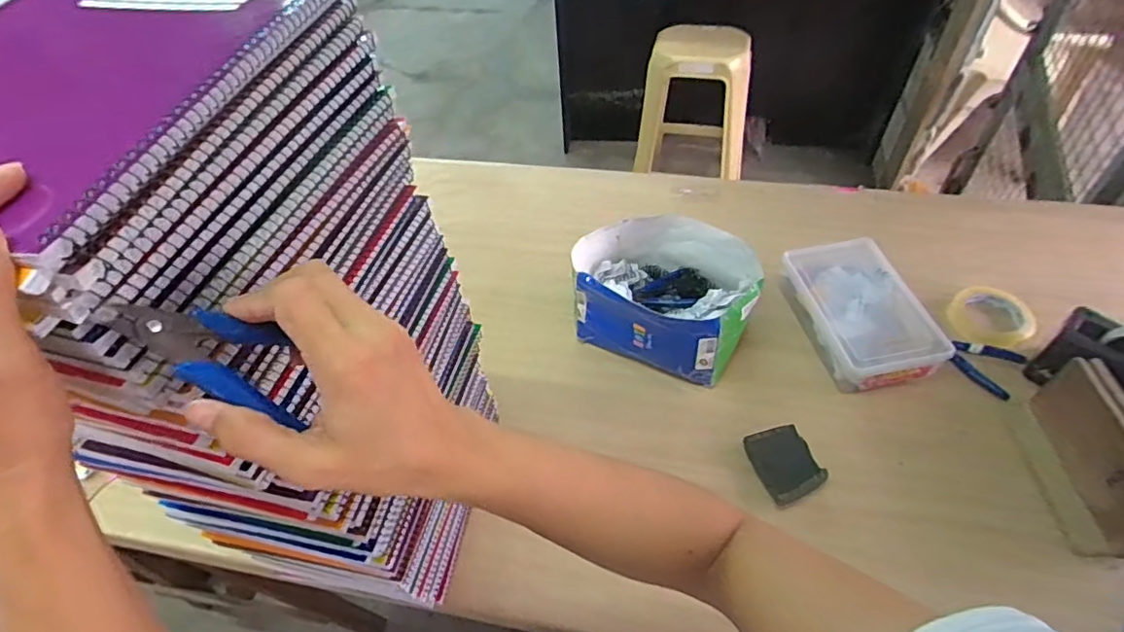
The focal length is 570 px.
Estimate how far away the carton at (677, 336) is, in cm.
82.9
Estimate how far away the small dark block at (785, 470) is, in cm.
71.5
